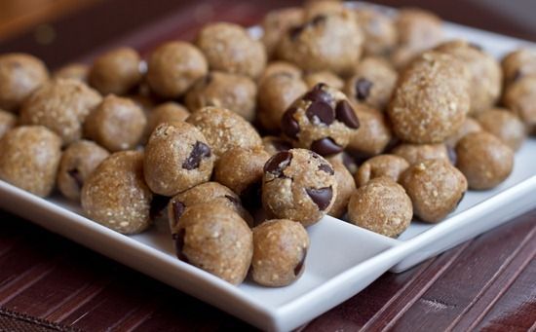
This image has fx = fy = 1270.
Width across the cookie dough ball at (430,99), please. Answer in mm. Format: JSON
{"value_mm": 27}

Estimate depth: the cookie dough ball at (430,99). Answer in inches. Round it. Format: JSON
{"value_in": 18}

